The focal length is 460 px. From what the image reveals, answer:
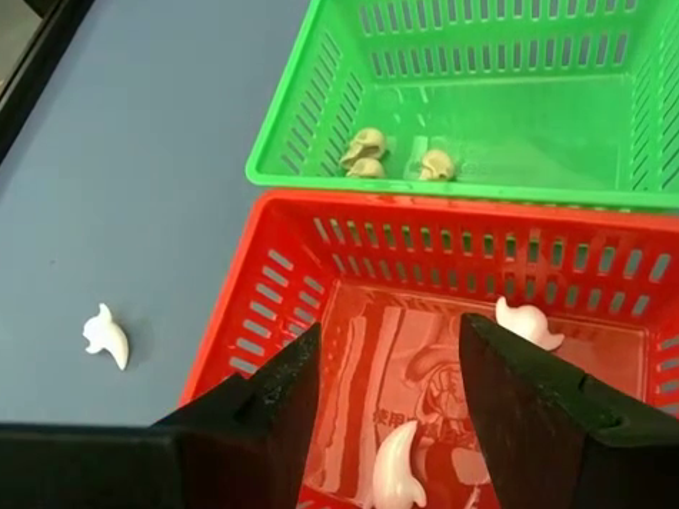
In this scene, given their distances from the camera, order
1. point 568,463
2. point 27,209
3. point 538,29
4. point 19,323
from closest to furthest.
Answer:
1. point 568,463
2. point 538,29
3. point 19,323
4. point 27,209

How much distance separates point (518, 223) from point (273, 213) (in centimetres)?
8.5

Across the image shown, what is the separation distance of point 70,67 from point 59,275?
0.660 feet

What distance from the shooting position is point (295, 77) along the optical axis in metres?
0.20

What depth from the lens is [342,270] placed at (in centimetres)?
19.9

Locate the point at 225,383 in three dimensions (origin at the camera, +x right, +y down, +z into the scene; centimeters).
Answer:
(-1.8, 2.0, 7.1)

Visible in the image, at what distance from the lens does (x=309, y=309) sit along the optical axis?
195mm

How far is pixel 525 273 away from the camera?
15.9cm

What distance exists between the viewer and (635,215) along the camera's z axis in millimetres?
128

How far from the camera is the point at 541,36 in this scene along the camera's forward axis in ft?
0.67

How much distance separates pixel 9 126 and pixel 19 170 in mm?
46

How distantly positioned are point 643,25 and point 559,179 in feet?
0.23

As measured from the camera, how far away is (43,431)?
0.120 feet

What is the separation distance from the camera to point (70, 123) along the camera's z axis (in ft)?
1.12

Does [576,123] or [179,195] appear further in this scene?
[179,195]

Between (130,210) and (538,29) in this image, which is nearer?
(538,29)

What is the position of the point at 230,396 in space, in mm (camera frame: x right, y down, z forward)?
(-16, 20, 66)

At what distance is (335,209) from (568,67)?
0.448ft

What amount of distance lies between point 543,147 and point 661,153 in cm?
5.3

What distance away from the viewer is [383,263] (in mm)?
184

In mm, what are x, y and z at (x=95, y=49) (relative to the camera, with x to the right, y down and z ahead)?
(-201, -169, 378)

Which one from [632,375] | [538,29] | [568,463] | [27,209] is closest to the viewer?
[568,463]

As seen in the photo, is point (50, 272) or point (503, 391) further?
point (50, 272)
